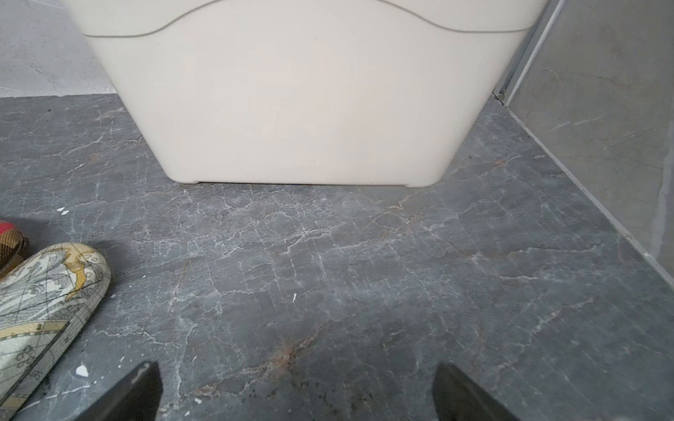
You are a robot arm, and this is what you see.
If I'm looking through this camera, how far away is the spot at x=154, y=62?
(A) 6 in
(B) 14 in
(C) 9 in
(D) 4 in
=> A
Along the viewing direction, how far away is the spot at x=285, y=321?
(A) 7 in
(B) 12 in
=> A
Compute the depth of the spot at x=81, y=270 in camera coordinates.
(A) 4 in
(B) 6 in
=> B
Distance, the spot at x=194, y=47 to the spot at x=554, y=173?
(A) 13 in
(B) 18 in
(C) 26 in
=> A
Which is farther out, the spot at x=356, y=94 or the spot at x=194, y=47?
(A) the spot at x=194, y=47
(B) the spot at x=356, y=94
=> B
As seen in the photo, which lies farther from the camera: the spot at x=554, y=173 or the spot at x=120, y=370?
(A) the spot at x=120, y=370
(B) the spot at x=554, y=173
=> B
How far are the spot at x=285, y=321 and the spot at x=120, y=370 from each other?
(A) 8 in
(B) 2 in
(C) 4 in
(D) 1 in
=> C
